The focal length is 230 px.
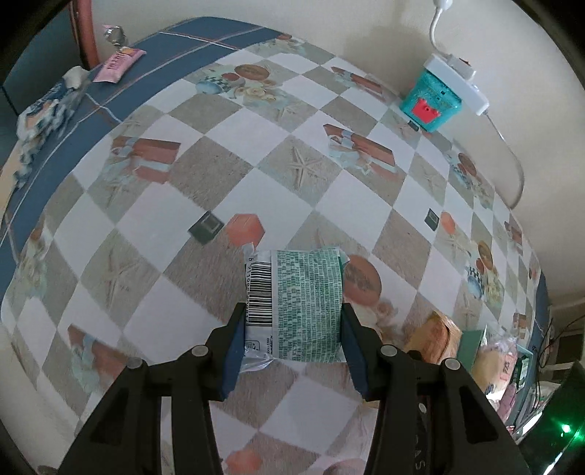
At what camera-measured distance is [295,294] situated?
4.41 inches

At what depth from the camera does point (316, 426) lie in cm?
14.6

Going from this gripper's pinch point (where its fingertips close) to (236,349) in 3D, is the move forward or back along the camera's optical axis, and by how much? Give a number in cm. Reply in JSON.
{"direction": "back", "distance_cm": 4.2}

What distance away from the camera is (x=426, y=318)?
19.4 cm

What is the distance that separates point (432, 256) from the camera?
0.215 metres

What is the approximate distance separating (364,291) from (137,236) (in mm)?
200

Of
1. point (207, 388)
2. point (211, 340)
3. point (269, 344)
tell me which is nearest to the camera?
point (207, 388)

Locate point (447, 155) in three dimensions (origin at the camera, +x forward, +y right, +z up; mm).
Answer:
(283, 260, 159)

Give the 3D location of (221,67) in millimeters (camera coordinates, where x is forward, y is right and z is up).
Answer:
(228, -99, 262)

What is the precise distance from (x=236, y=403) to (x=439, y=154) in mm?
409

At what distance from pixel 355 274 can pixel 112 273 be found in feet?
0.685

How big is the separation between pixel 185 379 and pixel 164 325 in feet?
0.341

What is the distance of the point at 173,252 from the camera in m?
0.160

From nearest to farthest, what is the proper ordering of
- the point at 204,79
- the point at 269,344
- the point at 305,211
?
the point at 269,344 < the point at 305,211 < the point at 204,79

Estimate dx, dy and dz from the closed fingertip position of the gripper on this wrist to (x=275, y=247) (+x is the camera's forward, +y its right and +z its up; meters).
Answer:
(0.049, -0.013, 0.038)

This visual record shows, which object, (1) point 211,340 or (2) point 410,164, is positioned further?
(2) point 410,164

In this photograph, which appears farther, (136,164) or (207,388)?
(136,164)

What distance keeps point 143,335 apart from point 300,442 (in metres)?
0.156

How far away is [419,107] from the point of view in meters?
0.257

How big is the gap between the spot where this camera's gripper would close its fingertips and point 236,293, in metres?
0.053

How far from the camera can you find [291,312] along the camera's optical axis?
0.109 meters

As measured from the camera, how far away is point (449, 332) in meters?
0.140

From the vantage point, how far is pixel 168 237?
0.530ft

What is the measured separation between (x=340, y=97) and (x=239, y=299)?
0.286m

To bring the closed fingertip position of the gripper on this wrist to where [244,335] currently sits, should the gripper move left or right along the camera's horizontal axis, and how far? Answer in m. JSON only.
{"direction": "left", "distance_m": 0.023}

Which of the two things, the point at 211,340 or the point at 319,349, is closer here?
the point at 211,340

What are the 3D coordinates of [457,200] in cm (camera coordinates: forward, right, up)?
(25.5, 24.2, 7.3)
